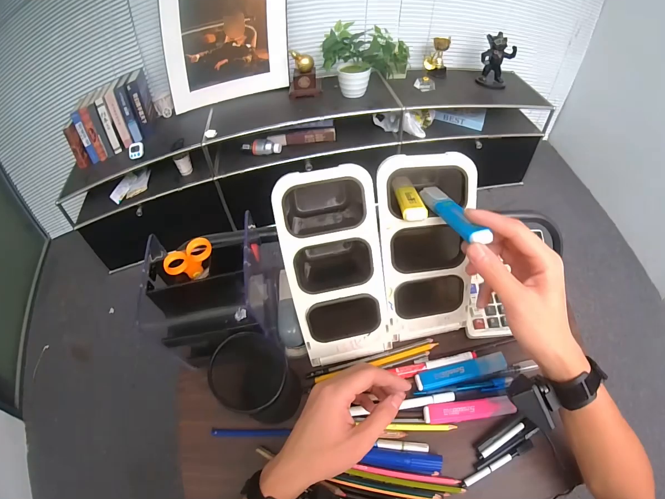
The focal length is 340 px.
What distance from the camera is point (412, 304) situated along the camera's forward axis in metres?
0.404

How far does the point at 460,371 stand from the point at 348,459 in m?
0.184

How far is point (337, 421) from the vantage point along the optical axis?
0.285 m

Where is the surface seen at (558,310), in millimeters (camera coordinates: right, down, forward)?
(197, 53, 249)

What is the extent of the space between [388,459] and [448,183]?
13.60 inches

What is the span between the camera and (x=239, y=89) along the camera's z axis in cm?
123.8

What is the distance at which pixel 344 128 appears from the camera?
51.82 inches

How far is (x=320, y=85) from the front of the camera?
1269 mm

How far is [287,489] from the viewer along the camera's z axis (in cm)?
25.8

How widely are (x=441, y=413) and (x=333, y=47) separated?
118.0 centimetres

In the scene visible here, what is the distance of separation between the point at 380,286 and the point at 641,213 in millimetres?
1732

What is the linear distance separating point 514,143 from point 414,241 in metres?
1.305

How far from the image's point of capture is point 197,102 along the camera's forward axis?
4.076 ft

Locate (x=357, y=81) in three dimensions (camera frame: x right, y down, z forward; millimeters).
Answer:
(62, -638, 1198)

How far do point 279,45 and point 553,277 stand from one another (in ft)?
4.358

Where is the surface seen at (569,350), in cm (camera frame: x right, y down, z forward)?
(21.0, 9.0, 24.4)

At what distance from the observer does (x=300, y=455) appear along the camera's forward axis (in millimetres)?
272

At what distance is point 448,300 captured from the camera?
15.74 inches
